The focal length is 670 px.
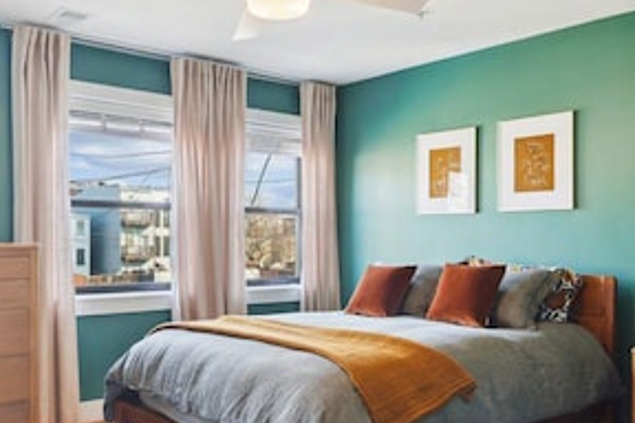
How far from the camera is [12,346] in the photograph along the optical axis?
352cm

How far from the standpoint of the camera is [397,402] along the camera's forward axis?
2.55m

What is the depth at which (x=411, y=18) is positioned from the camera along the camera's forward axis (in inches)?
162

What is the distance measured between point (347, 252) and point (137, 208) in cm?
186

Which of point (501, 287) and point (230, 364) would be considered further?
point (501, 287)

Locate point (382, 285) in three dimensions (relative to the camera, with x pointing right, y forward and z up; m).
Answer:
(0.41, 4.28, -0.48)

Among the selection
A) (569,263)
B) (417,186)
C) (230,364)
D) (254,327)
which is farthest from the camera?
(417,186)

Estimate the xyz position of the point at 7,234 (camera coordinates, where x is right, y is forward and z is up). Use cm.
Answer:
(-194, 407, -15)

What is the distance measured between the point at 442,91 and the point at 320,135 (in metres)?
1.11

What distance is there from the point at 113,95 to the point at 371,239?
233cm

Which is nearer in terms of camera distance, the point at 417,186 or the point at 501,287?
the point at 501,287

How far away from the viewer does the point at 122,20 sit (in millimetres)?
4068

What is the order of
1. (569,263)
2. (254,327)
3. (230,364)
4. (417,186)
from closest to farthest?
(230,364), (254,327), (569,263), (417,186)

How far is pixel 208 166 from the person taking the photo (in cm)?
489

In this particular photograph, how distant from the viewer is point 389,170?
5414 millimetres

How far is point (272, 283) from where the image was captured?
5.52 meters

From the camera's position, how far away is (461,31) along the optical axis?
4.37 meters

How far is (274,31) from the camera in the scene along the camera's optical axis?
4.30m

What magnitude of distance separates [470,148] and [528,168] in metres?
0.46

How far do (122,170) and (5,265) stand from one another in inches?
53.6

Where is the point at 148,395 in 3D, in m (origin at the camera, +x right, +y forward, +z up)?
(-0.86, 3.30, -0.94)

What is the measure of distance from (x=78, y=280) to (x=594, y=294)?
10.8 feet
